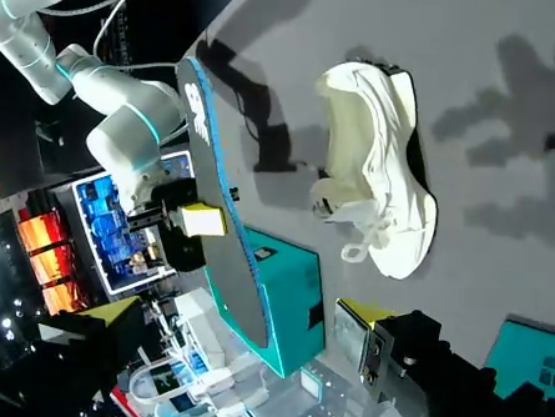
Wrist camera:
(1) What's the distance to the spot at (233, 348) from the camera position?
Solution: 4441 millimetres
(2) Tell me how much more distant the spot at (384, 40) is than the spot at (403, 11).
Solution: 42 millimetres
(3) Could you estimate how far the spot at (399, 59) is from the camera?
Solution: 278 millimetres
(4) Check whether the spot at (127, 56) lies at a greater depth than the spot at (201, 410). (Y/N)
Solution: N
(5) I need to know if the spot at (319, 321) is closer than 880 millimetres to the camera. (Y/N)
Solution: Y
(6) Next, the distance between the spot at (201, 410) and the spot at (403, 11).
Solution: 6297 millimetres
